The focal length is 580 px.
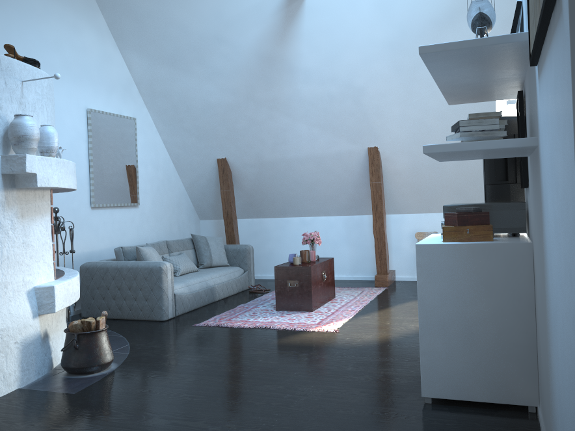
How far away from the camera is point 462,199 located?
25.8 ft

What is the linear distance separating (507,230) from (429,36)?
352 cm

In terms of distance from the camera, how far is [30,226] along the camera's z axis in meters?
4.17

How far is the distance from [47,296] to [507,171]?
338cm

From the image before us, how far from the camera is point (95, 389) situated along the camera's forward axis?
3.82 metres

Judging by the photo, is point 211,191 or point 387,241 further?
point 211,191

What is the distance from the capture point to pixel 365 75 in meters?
6.90

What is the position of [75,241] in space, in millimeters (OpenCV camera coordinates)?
(-2450, 300, 6601)

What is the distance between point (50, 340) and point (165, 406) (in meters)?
1.40

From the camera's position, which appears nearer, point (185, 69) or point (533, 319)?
point (533, 319)

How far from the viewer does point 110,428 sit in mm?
3138

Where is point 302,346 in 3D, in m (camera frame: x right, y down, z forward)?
(0.12, 1.08, 4.78)

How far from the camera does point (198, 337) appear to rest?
17.2 ft

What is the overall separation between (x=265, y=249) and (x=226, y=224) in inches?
33.2

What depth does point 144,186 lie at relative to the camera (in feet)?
26.1

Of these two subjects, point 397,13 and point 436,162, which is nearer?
point 397,13

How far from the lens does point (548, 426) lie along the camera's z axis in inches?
101

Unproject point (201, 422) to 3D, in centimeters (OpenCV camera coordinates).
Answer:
(-48, 114, 319)

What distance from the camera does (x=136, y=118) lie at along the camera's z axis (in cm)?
781

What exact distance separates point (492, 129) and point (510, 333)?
122cm

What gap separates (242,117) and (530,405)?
5505 millimetres

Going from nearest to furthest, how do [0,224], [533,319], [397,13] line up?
[533,319] → [0,224] → [397,13]

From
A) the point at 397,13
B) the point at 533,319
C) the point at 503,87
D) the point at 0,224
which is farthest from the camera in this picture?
the point at 397,13
